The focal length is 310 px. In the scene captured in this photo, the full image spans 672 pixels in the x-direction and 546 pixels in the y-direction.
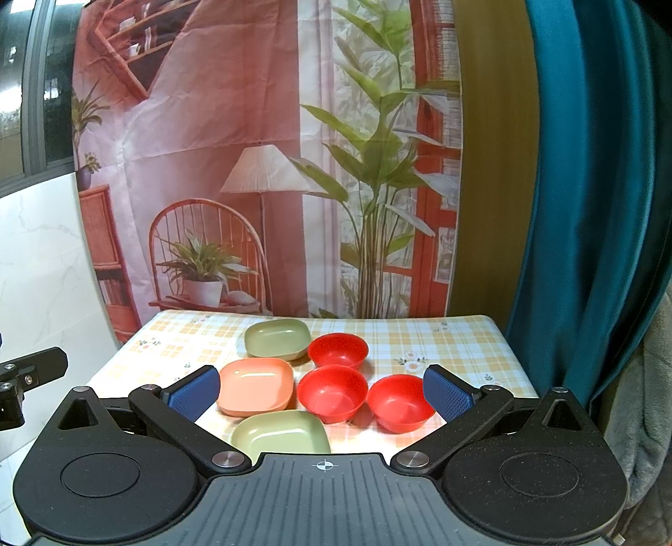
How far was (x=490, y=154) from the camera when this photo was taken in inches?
26.58

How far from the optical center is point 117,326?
1.105 metres

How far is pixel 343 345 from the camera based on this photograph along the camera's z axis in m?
0.654

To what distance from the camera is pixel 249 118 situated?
0.698 m

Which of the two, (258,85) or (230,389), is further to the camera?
(258,85)

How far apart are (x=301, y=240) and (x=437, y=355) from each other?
45.2 centimetres

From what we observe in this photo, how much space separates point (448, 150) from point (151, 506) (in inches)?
31.53

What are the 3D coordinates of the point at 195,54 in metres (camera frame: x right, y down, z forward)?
(-0.349, -0.655, 0.622)

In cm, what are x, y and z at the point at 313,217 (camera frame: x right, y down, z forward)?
(-2.3, -19.7, 79.5)

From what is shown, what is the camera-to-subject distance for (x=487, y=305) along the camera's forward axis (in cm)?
87.6

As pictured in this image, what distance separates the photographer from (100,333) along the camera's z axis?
1.178 metres

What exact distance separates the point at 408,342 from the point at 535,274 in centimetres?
33.4

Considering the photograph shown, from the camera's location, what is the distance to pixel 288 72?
24.86 inches

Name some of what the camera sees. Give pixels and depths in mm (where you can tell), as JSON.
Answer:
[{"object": "printed backdrop", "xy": [269, 168], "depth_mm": 753}, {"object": "orange plate", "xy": [255, 387], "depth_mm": 586}, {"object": "teal curtain", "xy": [588, 189]}, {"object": "checked tablecloth", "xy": [441, 340], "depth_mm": 702}]

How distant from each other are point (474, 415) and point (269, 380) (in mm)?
569

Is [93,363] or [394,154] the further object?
[93,363]

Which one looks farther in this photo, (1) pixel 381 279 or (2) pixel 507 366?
(1) pixel 381 279

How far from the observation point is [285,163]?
0.740 meters
